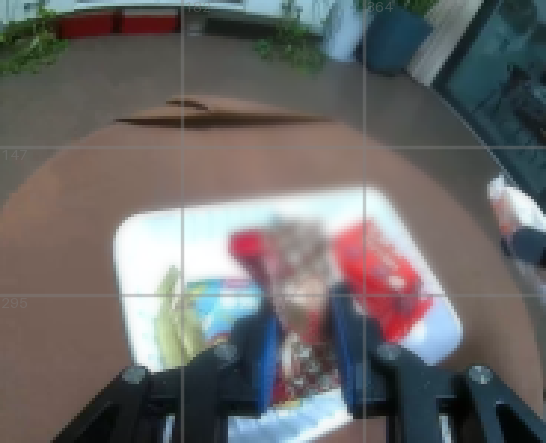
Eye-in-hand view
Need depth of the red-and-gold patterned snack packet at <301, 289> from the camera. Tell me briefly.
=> The depth is 4.4 inches.
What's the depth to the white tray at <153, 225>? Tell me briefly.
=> 10.3 inches from the camera.
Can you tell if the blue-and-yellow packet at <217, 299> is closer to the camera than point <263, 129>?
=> yes
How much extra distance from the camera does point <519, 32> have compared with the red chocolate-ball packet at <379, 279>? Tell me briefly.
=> Something like 60.5 inches.
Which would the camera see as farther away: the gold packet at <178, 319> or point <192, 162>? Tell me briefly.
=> Point <192, 162>.
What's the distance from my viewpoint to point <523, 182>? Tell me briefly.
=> Close to 81.9 inches.
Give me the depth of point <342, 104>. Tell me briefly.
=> Close to 66.9 inches.
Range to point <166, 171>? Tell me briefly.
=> About 13.9 inches from the camera.
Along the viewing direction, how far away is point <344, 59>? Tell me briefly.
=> It's roughly 87.7 inches from the lens.
